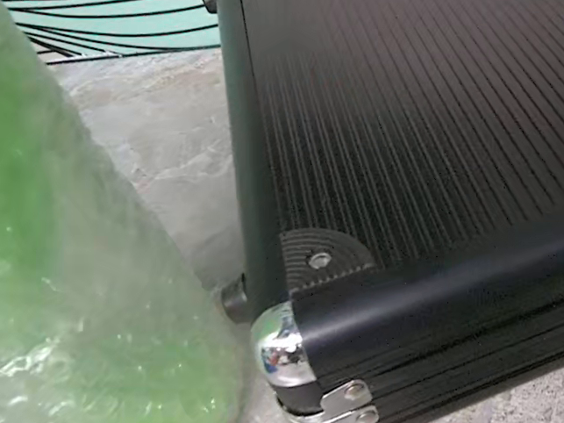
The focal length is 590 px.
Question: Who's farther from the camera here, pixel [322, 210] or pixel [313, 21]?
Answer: Pixel [313, 21]

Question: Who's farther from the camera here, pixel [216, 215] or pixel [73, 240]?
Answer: Pixel [216, 215]

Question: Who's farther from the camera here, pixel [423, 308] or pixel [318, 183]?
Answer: Pixel [318, 183]

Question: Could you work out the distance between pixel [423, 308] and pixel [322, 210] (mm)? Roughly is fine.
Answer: 48mm

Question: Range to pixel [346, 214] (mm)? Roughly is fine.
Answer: 193mm

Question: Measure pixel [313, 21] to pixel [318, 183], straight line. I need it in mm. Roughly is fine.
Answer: 114mm

